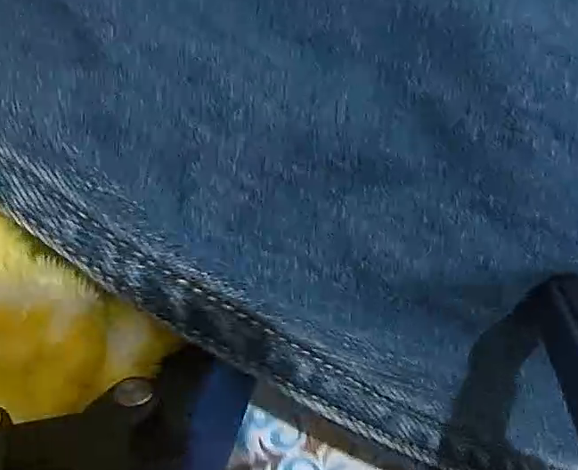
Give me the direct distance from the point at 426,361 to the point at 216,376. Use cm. The distance is about 4.0 centimetres.
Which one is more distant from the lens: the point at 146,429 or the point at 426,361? The point at 426,361.
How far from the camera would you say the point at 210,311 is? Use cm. I'd estimate 9.4 centimetres.
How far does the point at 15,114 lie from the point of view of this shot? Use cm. Around 9.2 centimetres.
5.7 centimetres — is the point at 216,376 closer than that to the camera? nope
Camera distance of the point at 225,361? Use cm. Looks like 9.4 centimetres.
